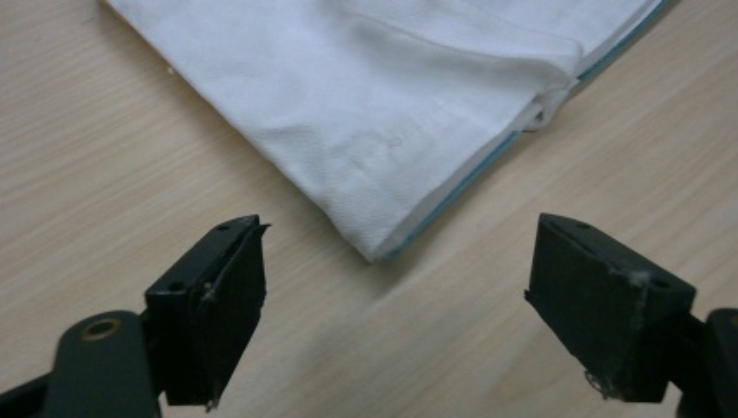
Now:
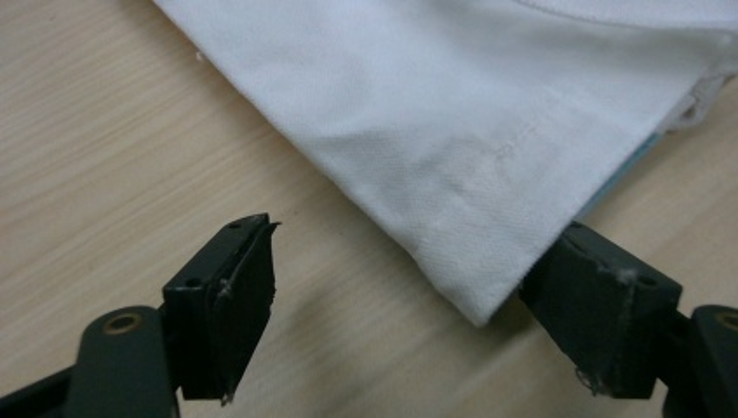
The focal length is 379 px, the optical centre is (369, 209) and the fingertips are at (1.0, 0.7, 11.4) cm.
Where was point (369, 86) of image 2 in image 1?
[304, 93]
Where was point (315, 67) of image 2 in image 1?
[263, 78]
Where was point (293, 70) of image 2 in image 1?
[247, 82]
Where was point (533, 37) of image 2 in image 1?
[430, 62]
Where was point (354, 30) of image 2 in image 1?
[298, 54]
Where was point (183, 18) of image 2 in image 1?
[158, 40]
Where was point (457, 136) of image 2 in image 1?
[363, 129]
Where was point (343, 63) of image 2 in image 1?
[285, 76]
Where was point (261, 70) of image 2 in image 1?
[221, 81]
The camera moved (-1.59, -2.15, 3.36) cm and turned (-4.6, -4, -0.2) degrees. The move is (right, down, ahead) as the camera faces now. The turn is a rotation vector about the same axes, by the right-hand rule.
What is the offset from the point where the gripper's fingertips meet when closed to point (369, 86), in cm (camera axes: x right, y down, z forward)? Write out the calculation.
In image 1: (304, 93)
Lens distortion: small
With the camera's turn undone = (304, 93) rotated by (4.6, 4, 0.2) degrees = (330, 60)
Parallax in x = 330 - 369 = -39 px
Pixels from centre = 330 - 369 = -39 px
Depth = (focal length × move right - pixels from centre × move ahead) / parallax = (379 × (-1.59) - (-39) × 3.36) / (-39) = (-602.61 - (-131.04)) / (-39) = -471.57 / (-39) = 12.1 cm
Right of the camera = (x - centre x) × depth / focal length = (369 - 369) × 12.1 / 379 = 0.0 cm
Down from the camera = (y - centre y) × depth / focal length = (86 - 209) × 12.1 / 379 = -3.9 cm
Offset = (right, down, depth) - fingertips = (0.0, -3.9, 12.1) - (1.0, 0.7, 11.4) = (-1.0, -4.6, 0.7) cm
Between the fingers? no
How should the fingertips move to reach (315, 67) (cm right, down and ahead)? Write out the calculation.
In image 1: (263, 78)
Lens distortion: small
With the camera's turn undone = (263, 78) rotated by (4.6, 4, 0.2) degrees = (289, 45)
Parallax in x = 289 - 315 = -26 px
Pixels from centre = 289 - 369 = -80 px
Depth = (focal length × move right - pixels from centre × move ahead) / parallax = (379 × (-1.59) - (-80) × 3.36) / (-26) = (-602.61 - (-268.8)) / (-26) = -333.81 / (-26) = 12.8 cm
Right of the camera = (x - centre x) × depth / focal length = (315 - 369) × 12.8 / 379 = -1.8 cm
Down from the camera = (y - centre y) × depth / focal length = (67 - 209) × 12.8 / 379 = -4.8 cm
Offset = (right, down, depth) - fingertips = (-1.8, -4.8, 12.8) - (1.0, 0.7, 11.4) = (-2.8, -5.5, 1.4) cm
Between the fingers? no
